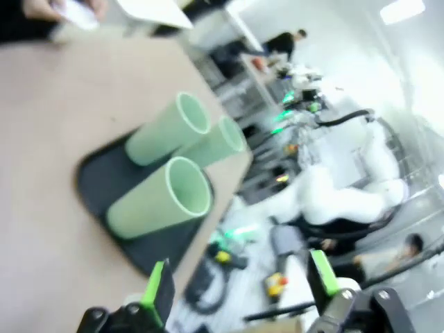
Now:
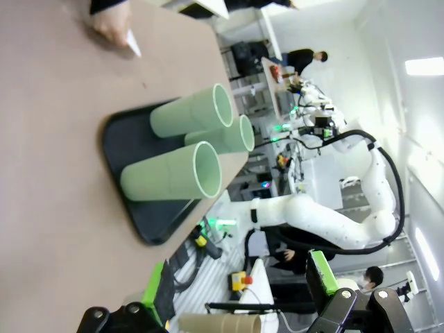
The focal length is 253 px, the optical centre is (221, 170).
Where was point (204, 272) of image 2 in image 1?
[234, 285]
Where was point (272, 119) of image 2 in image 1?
[270, 111]
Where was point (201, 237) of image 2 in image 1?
[221, 252]
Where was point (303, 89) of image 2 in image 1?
[292, 72]
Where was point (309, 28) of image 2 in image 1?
[280, 13]
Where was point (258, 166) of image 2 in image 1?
[268, 162]
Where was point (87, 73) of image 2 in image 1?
[47, 124]
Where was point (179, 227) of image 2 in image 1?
[188, 251]
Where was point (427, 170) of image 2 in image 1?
[435, 116]
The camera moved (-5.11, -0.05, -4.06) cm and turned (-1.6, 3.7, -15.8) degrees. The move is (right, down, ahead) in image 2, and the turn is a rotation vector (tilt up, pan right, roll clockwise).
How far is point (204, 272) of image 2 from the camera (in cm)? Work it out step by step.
In image 1: (234, 285)
Lens distortion: too large to triangulate
Depth ≈ 88.0 cm
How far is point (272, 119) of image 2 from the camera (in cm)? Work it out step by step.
In image 1: (270, 111)
Lens distortion: small
Without the rotation = (270, 111) rotated by (1.6, -3.7, 15.8) degrees = (269, 118)
Shift in x = 269 - 272 = -3 px, too small to triangulate
Depth ≈ 253.9 cm
